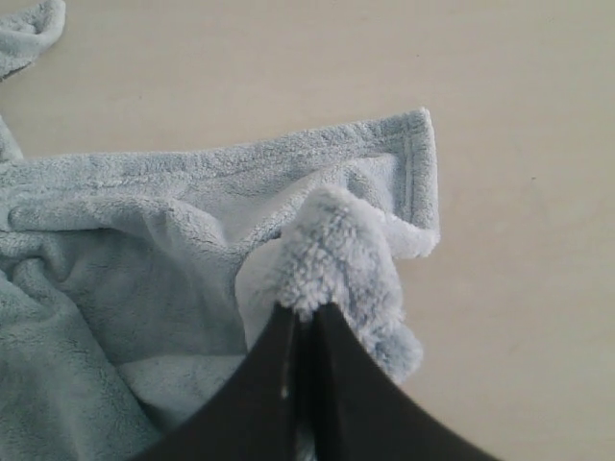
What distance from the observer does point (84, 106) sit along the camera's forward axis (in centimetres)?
39.4

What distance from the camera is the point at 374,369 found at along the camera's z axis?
8.5 centimetres

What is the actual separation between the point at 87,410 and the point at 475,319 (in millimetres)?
236

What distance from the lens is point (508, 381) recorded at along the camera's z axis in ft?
0.967

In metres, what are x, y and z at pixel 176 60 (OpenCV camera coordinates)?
(-0.112, -0.131, 0.411)

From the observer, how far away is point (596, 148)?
358 mm

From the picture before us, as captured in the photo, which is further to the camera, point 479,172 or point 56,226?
point 479,172

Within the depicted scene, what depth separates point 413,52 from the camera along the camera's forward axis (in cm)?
40.4

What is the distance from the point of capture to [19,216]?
31.9cm

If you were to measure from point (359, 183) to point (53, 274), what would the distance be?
21.1 cm

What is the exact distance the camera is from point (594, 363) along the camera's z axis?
0.297 metres

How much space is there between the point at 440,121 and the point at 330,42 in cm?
12.0

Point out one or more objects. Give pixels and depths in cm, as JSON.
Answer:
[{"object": "towel", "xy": [126, 289], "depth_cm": 31.0}, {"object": "table", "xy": [519, 96], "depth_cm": 38.0}]

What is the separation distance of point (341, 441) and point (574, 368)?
0.955ft

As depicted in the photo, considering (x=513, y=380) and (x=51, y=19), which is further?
(x=51, y=19)

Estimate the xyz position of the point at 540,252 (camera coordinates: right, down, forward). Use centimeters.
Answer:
(16.1, 2.8, 32.7)

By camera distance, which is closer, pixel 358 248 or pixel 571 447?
pixel 358 248

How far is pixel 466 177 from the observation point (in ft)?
1.157
